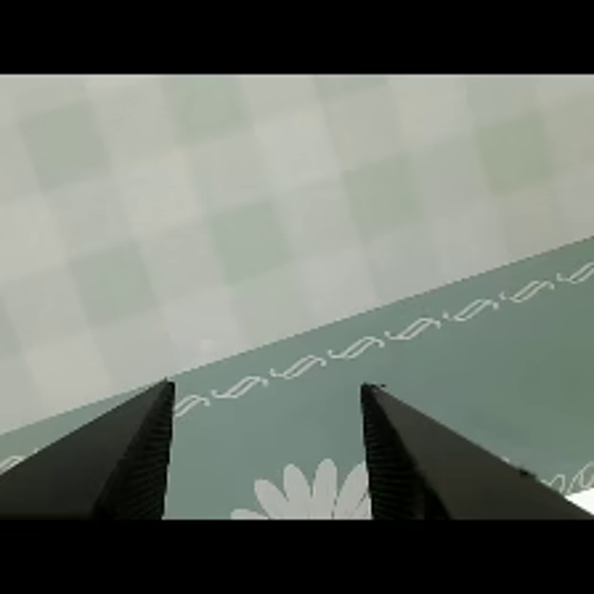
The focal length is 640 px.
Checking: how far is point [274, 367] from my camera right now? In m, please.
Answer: 0.358
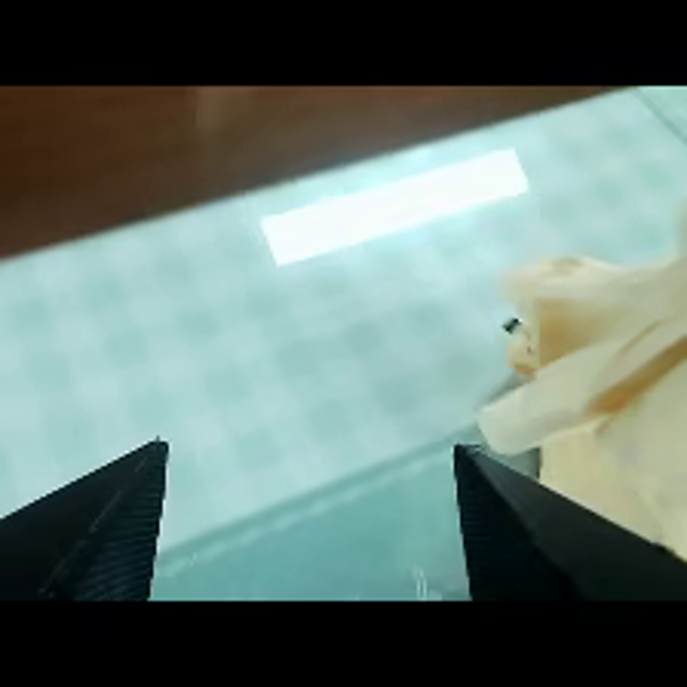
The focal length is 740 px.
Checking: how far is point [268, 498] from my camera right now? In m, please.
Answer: 0.676
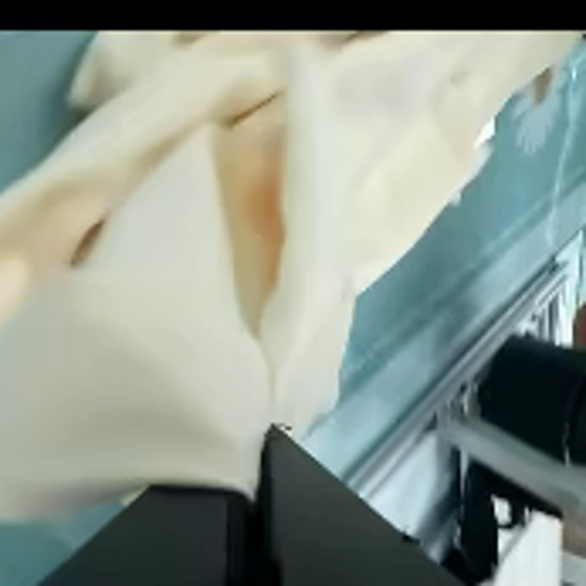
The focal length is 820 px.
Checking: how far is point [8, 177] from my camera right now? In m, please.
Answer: 0.273
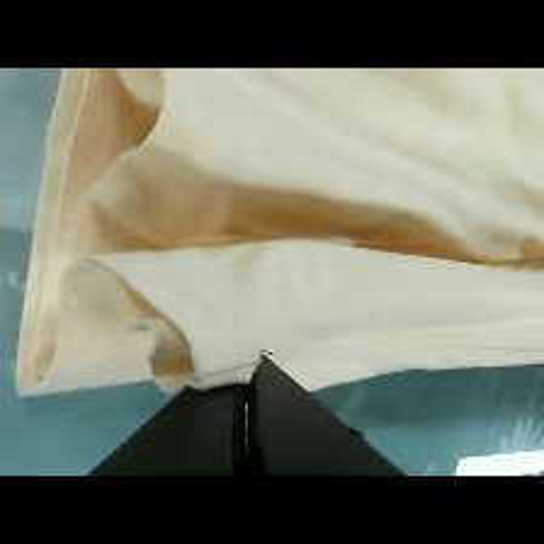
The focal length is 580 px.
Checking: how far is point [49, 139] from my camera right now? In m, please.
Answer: 0.212
